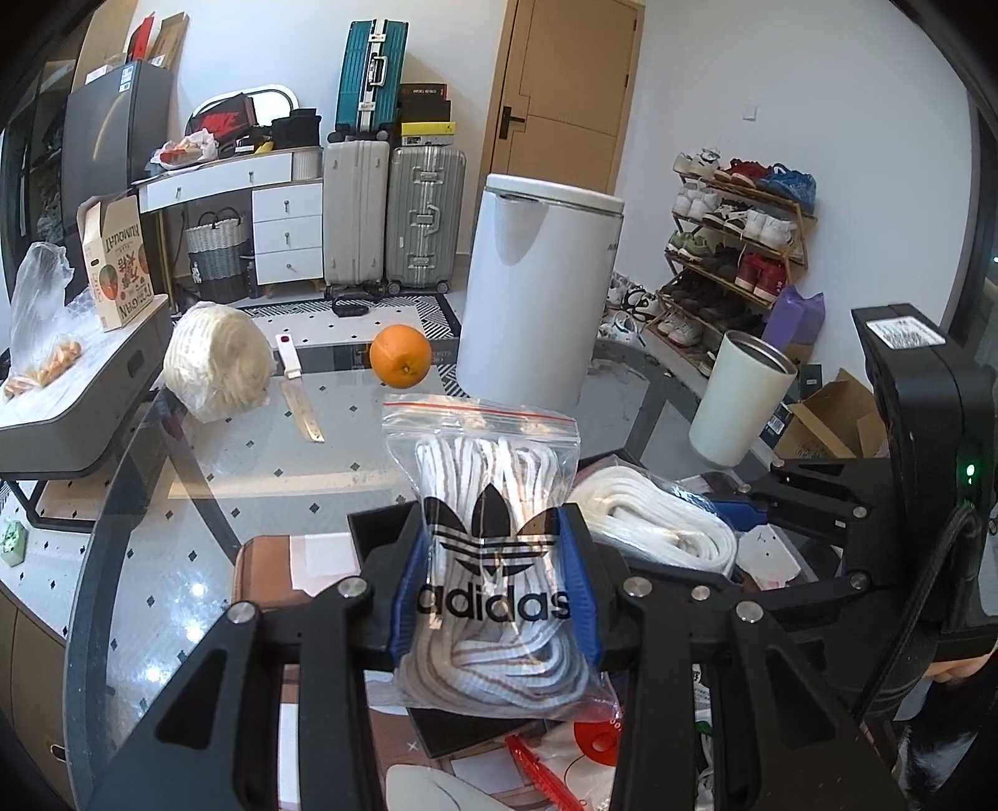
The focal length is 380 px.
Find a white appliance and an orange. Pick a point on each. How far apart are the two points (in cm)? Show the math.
White appliance: at (546, 240), depth ≈ 28.7 cm
Orange: at (400, 350), depth ≈ 35.7 cm
Offset in the image plane ≈ 15.5 cm
Depth offset = 35.7 - 28.7 = 7.0 cm
Straight-line distance = √(offset in the image plane² + depth offset²) = √(15.5² + 7.0²) = 17.0 cm
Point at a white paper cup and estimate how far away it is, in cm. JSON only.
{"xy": [753, 375], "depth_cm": 28.3}
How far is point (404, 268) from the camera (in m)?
1.718
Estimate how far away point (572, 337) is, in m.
0.354
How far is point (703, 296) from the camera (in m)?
1.550
